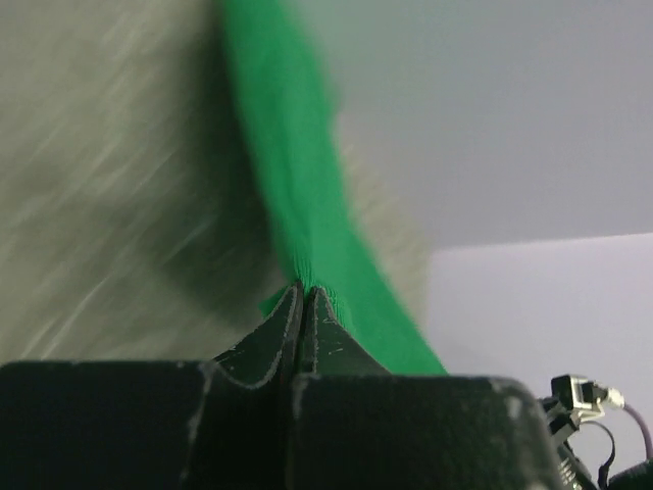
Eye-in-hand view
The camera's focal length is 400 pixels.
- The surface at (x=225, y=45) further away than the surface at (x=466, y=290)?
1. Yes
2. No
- 2
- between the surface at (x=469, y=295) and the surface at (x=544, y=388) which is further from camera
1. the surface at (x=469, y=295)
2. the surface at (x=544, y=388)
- 1
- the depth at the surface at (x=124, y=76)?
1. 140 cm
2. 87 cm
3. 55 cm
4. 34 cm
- 4
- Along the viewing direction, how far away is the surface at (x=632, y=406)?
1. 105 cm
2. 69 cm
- 2
